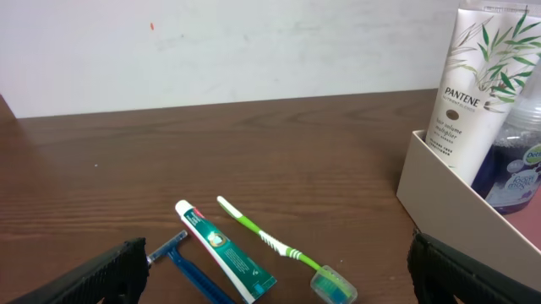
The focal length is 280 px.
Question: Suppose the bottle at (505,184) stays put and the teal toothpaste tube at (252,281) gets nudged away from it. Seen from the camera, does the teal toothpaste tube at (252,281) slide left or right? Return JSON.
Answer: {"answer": "left"}

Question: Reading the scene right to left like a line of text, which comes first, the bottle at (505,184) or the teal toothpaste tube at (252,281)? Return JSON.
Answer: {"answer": "the bottle"}

